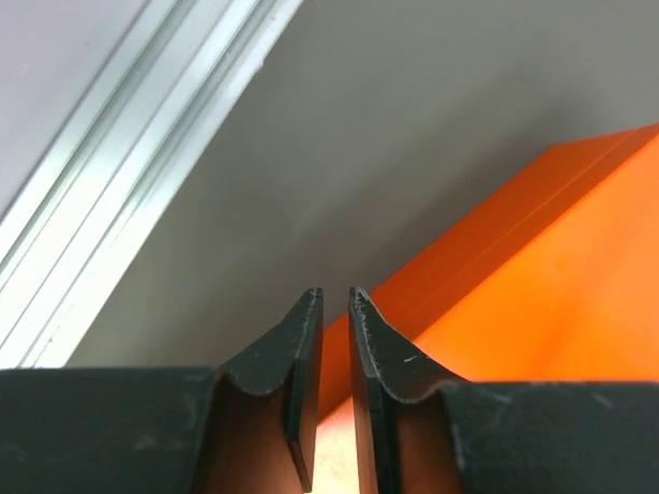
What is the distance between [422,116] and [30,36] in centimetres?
16.5

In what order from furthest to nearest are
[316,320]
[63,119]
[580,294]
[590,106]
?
[590,106] > [63,119] > [580,294] > [316,320]

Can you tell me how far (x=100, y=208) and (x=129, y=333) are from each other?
0.185ft

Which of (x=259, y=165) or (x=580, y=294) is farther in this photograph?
(x=259, y=165)

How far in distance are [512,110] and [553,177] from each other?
56 millimetres

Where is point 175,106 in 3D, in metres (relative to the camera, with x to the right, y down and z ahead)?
(-0.070, -0.064, 0.190)

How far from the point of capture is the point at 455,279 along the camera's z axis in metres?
0.152

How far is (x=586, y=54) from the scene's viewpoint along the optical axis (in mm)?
218

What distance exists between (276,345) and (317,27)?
0.509ft

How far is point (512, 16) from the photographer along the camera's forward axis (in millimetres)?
209

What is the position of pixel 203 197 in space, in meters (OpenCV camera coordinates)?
(-0.056, -0.022, 0.185)

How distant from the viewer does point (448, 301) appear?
14.1 centimetres

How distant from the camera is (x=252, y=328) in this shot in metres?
0.193

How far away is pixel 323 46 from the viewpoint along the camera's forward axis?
0.625ft

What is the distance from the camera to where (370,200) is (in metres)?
0.199

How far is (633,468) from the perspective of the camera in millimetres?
29

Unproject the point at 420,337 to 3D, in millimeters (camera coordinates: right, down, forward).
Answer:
(29, 29, 135)

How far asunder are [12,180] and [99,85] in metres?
0.054

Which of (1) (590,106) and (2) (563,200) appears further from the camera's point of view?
(1) (590,106)

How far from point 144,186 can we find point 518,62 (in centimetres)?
19.3

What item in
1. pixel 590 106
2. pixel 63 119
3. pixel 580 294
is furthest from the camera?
pixel 590 106

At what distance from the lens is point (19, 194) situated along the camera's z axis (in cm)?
17.9

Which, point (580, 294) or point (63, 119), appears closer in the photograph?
point (580, 294)
